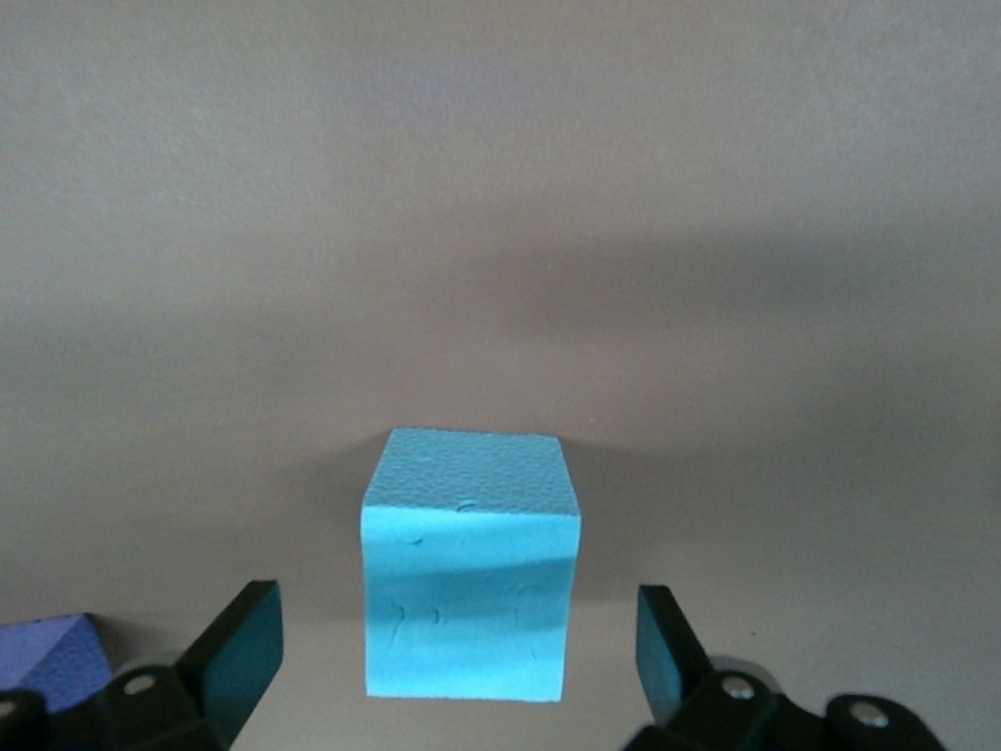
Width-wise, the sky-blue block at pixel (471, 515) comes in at 5.7 cm.
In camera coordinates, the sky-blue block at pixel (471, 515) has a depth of 16.2 cm.
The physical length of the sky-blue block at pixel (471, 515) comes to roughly 8.1 cm.
